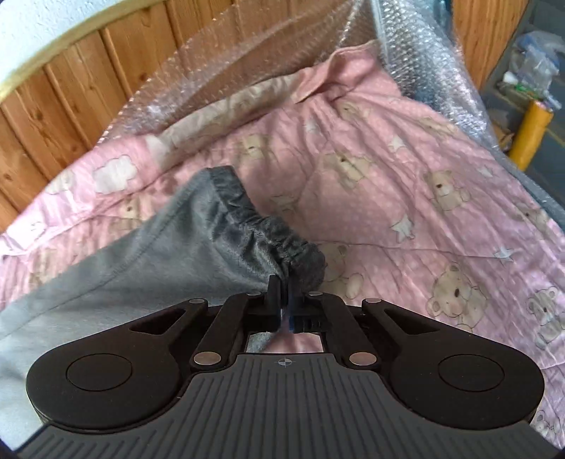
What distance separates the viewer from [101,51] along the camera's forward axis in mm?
183

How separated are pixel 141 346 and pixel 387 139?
0.350m

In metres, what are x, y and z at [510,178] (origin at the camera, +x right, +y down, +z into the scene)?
(0.296, -0.070, 0.256)

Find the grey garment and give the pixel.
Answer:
(124, 261)

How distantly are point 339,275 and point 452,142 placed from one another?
0.266m

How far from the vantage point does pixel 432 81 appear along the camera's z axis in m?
0.324

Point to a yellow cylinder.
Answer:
[533, 131]

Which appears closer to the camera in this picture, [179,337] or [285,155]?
[179,337]

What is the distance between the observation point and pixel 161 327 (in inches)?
2.95

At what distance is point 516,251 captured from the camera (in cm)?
19.9

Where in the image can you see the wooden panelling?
(60,95)

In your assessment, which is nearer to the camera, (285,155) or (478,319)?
(478,319)

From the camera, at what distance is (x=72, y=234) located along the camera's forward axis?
24.1 centimetres

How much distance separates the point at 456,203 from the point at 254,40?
0.312 m

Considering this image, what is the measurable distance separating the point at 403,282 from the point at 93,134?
377mm

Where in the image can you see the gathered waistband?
[268, 226]

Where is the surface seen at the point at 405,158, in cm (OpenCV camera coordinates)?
(14.4, -9.0, 29.8)

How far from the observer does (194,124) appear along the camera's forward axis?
28.8cm

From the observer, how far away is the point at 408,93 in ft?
1.148

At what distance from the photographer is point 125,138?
26.6 cm

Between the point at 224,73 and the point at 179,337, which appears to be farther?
the point at 224,73

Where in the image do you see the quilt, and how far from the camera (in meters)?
[406,170], 0.285 meters
